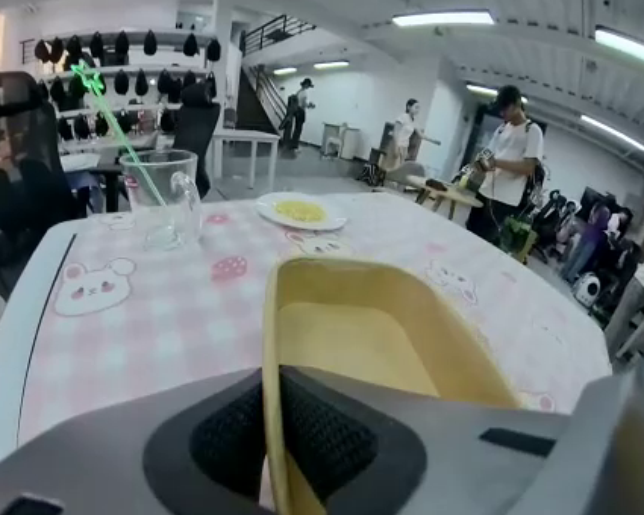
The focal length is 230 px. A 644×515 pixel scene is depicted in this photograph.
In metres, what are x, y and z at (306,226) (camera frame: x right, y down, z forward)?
(-0.021, -0.045, 0.328)

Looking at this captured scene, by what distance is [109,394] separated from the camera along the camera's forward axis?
0.296ft

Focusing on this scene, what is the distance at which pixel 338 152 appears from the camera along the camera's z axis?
518.4cm

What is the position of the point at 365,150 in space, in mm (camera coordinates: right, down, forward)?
(1035, -2372, 4933)

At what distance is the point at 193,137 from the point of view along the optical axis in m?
1.302

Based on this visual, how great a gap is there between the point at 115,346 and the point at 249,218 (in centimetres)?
24.3

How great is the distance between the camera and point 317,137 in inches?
214.56

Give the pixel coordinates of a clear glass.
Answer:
[159,194]

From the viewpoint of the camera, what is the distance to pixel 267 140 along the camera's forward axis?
224.5 cm

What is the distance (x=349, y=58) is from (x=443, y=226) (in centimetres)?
591.3

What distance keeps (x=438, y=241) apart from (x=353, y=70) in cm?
582.6

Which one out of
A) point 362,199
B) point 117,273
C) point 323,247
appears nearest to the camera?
point 117,273

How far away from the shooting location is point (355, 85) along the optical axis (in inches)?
179.03

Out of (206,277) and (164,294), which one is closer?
(164,294)

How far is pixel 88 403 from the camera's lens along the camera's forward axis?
0.259 ft

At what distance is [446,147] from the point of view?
469.8cm

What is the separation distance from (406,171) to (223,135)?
1937 mm
